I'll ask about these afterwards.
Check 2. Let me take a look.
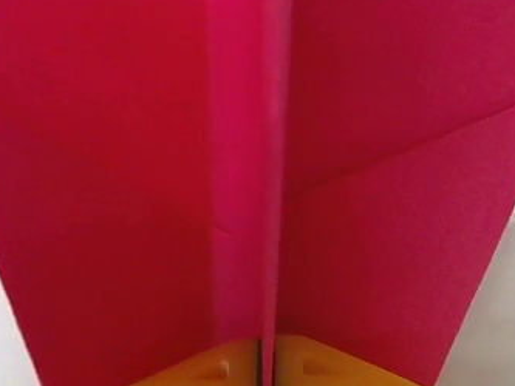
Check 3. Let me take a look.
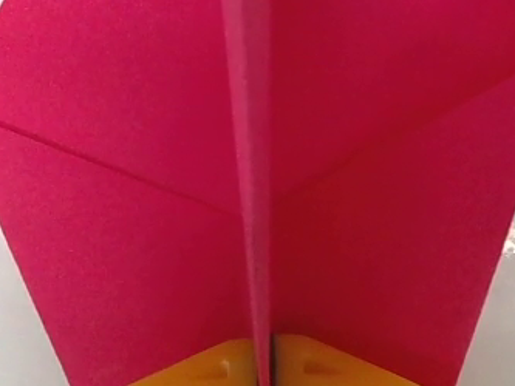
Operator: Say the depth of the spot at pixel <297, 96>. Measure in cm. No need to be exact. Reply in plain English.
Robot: The range from the camera to the spot at pixel <297, 96> is 10 cm.
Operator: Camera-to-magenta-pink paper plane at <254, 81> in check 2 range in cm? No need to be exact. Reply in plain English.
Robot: The magenta-pink paper plane at <254, 81> in check 2 is at a depth of 10 cm.
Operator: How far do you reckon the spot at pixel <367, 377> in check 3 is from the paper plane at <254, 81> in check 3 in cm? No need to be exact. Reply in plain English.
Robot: As the crow flies, the spot at pixel <367, 377> in check 3 to the paper plane at <254, 81> in check 3 is 5 cm.
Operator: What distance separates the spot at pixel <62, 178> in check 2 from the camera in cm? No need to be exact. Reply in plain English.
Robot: Measured from the camera, the spot at pixel <62, 178> in check 2 is 10 cm away.
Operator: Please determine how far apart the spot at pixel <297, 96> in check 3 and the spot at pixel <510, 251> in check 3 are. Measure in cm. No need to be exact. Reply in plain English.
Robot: The segment joining the spot at pixel <297, 96> in check 3 and the spot at pixel <510, 251> in check 3 has a length of 5 cm.
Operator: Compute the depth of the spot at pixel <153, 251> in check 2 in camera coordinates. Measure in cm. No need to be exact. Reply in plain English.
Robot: The spot at pixel <153, 251> in check 2 has a depth from the camera of 10 cm.
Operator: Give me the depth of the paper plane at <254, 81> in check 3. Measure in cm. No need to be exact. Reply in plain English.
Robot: In camera coordinates, the paper plane at <254, 81> in check 3 has a depth of 10 cm.
